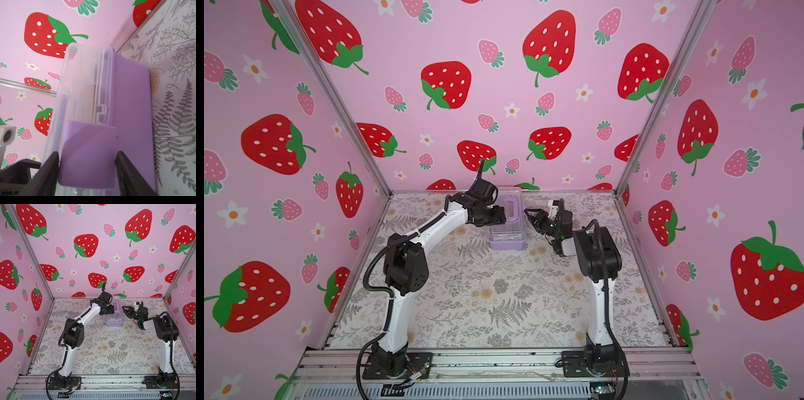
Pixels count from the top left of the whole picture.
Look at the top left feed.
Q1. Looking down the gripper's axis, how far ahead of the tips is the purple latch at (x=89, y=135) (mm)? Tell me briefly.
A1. Close to 9 millimeters.

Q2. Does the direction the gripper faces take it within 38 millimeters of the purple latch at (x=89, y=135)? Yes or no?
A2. yes

